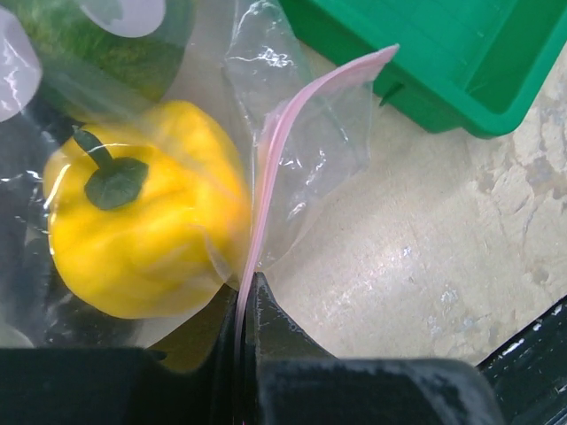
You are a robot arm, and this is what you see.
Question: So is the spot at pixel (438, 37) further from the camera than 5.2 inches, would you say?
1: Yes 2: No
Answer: 1

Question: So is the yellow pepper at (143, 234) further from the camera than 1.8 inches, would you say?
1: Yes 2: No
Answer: 1

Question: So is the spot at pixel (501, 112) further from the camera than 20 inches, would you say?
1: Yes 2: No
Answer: 2

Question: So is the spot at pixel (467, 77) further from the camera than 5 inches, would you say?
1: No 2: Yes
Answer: 2

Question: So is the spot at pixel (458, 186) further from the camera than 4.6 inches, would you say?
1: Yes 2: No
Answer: 1

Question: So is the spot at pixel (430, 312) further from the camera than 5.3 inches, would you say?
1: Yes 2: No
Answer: 1

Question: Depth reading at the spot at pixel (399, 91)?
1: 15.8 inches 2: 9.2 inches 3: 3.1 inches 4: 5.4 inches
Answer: 2

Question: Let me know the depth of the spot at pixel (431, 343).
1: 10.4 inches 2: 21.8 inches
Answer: 1

